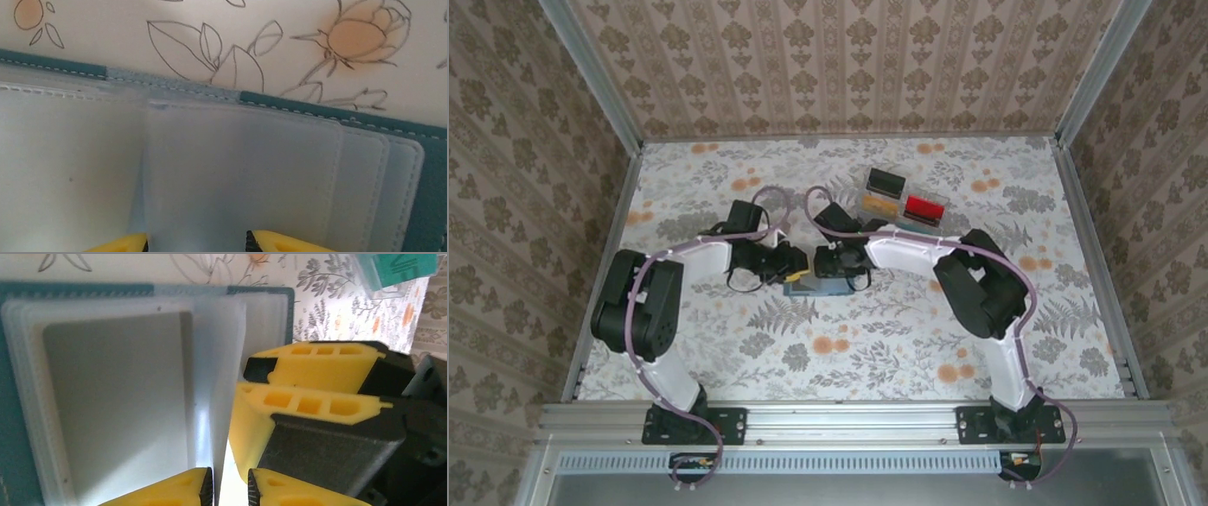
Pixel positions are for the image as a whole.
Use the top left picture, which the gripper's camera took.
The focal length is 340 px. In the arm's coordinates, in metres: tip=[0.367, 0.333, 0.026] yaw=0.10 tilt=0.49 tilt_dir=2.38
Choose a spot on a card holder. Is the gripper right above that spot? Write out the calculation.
Card holder: pixel (440, 196)
Spot straight below the gripper: (202, 246)
Offset right in the picture ≈ 0.059 m
Offset up in the picture ≈ 0.016 m
Picture right, in the arm's axes = (cos(yaw), sin(yaw)) = (cos(0.10), sin(0.10)) = (0.995, 0.100)
Picture up, in the arm's axes = (-sin(yaw), cos(yaw)) = (-0.100, 0.995)
Move = offset right × picture right + offset up × picture up = 0.059 × (0.995, 0.100) + 0.016 × (-0.100, 0.995) = (0.057, 0.022) m
Target = tip + move = (0.367, 0.333) + (0.057, 0.022) = (0.424, 0.355) m
Length of the move = √(0.057² + 0.022²) = 0.061 m
Lined up (within 0.02 m)? 0.061 ≥ 0.02, so no
